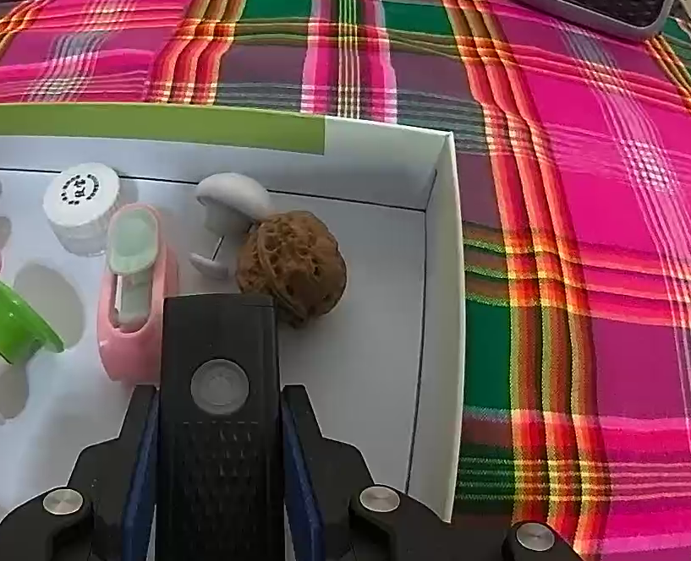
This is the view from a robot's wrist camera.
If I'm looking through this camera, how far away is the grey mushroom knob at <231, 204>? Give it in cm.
14.2cm
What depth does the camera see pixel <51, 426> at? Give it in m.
0.123m
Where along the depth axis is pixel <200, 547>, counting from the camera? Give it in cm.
9.3cm
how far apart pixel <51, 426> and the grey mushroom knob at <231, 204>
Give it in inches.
3.2in
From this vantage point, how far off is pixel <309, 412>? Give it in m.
0.106m
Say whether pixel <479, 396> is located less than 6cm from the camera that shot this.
No
